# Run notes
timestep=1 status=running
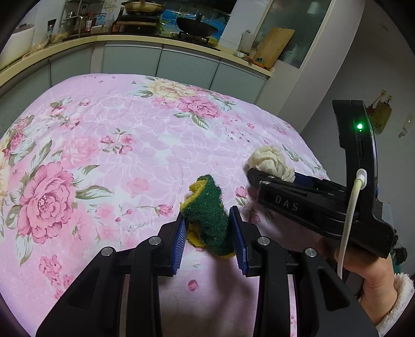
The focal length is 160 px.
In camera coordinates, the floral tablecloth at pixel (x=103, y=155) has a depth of 13.8 cm.
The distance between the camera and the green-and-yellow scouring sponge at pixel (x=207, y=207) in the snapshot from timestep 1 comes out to 9.4 cm.
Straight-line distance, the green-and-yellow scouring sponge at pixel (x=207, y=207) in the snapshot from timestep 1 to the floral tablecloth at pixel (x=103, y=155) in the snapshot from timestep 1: 12.1 cm.
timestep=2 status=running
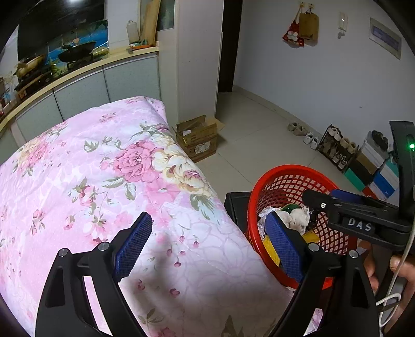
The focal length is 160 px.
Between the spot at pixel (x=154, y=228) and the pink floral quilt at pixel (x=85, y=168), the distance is 15.1 cm.
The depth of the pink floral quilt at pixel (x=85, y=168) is 19.1 cm.
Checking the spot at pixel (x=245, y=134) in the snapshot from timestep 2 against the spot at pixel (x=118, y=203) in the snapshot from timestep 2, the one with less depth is the spot at pixel (x=118, y=203) in the snapshot from timestep 2.
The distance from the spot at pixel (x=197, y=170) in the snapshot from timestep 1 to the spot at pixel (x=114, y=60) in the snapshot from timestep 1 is 97.3 cm.
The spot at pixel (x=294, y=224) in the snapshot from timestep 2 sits 22.0 cm from the camera.
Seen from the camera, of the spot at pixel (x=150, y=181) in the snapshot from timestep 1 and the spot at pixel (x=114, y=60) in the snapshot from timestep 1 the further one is the spot at pixel (x=114, y=60) in the snapshot from timestep 1.
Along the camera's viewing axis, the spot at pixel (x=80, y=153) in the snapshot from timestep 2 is 21.2 cm out.
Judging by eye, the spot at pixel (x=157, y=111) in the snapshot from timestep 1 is 21.7 cm from the camera.
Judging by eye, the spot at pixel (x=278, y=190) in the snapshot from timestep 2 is 27.6 cm from the camera.
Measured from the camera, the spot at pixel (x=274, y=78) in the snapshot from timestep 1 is 88.7 cm away.
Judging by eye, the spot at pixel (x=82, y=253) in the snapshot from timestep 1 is 7.8 cm from the camera.
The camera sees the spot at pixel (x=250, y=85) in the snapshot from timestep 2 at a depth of 196.4 cm.
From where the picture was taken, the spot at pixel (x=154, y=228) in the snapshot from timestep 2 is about 14.9 cm away.
